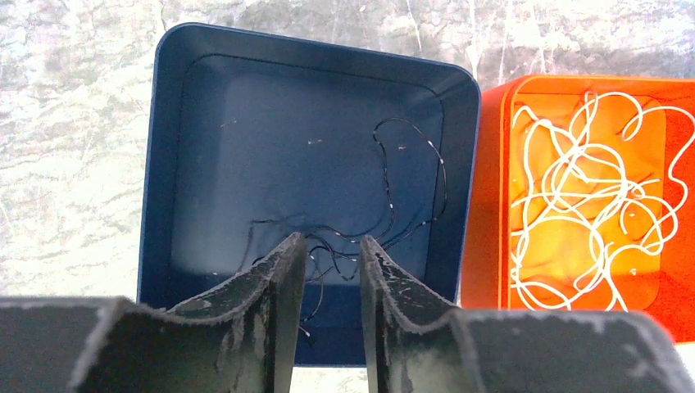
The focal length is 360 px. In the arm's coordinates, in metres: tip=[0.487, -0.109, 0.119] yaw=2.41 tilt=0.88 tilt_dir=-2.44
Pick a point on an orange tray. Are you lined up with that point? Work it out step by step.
Orange tray: at (652, 278)
Where the gripper would land if lowered straight down: (315, 219)
Error right in the picture ~ 0.290 m
Error up in the picture ~ -0.052 m
Picture right, in the arm's axes = (cos(yaw), sin(yaw)) = (cos(2.41), sin(2.41)) = (-0.744, 0.668)
Picture up, in the arm's axes = (-sin(yaw), cos(yaw)) = (-0.668, -0.744)
Move = error right * picture right + error up * picture up = 0.290 * (-0.744, 0.668) + (-0.052) * (-0.668, -0.744) = (-0.181, 0.232) m
Target = tip + move = (0.487, -0.109) + (-0.181, 0.232) = (0.306, 0.123) m
Length of the move = sqrt((-0.181)**2 + 0.232**2) = 0.294 m
Lined up (within 0.02 m)? 0.294 >= 0.02, so no
